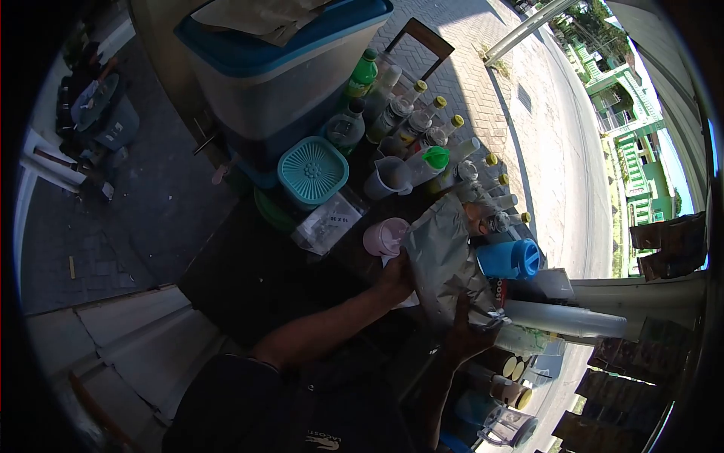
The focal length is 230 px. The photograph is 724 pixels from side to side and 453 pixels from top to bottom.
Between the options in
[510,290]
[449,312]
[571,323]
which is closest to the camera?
[449,312]

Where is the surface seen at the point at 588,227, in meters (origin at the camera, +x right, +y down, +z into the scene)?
(4.132, -0.027, 2.938)

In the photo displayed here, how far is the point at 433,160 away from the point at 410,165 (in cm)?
7.6

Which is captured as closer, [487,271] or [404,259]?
[404,259]

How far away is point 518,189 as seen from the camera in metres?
2.272

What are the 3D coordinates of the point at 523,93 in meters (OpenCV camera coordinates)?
(2.592, -2.292, 2.793)

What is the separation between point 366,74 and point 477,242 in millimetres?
684

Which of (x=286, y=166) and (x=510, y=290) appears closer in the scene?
(x=286, y=166)

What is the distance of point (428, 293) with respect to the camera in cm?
39.9

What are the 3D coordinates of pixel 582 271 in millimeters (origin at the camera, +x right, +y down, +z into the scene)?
(3525, 708, 2595)

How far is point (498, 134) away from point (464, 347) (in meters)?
2.743

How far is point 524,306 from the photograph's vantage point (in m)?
0.666

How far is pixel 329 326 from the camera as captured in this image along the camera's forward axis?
331 mm

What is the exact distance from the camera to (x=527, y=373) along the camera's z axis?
653 millimetres

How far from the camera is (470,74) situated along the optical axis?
7.586ft

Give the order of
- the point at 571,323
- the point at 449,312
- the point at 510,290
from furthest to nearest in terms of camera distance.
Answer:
the point at 510,290, the point at 571,323, the point at 449,312

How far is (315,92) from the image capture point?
30.5cm

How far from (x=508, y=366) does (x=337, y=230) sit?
78.5 cm

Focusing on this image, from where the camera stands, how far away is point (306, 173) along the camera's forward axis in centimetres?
46.8

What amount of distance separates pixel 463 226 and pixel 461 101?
234.3cm

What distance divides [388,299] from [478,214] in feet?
1.416

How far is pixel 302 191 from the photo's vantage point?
461 millimetres
